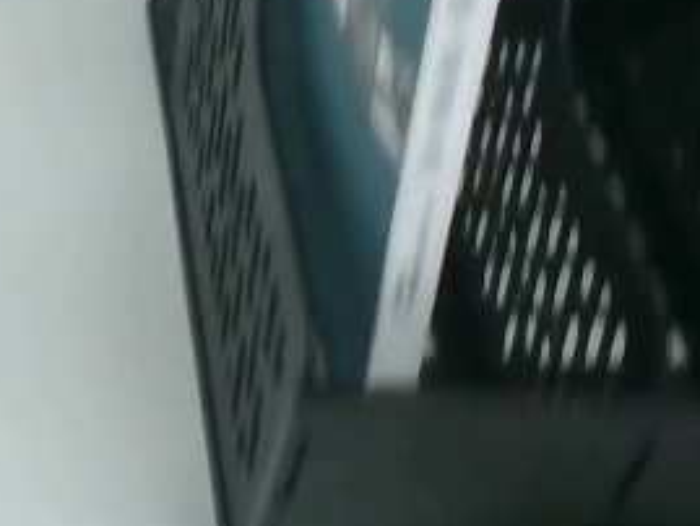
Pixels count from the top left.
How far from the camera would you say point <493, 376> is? 51.2 cm
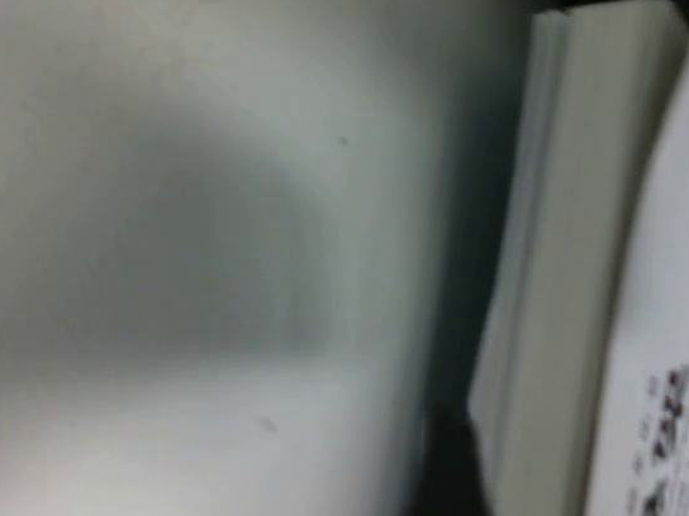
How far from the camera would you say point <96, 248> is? 12.8 cm
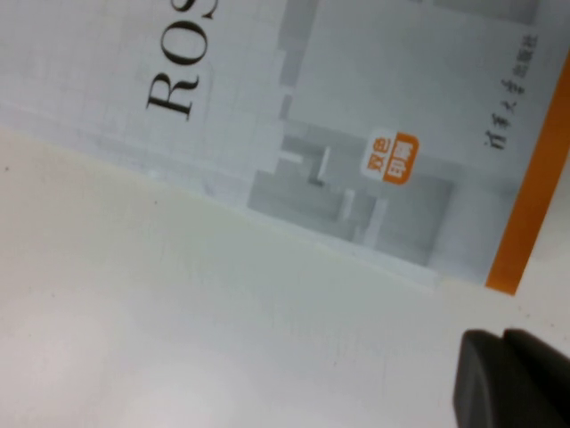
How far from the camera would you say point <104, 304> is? 21.8 cm
